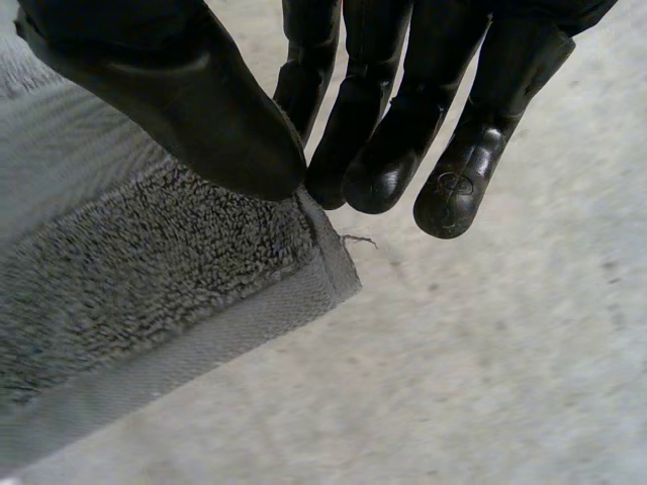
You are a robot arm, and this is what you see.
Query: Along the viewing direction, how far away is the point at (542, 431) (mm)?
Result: 540 millimetres
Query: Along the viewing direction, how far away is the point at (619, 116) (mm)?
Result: 600 millimetres
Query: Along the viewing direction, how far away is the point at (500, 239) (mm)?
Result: 571 millimetres
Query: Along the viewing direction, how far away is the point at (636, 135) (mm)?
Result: 598 millimetres
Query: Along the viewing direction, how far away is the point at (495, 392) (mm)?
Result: 544 millimetres
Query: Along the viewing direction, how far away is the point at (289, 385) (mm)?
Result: 532 millimetres
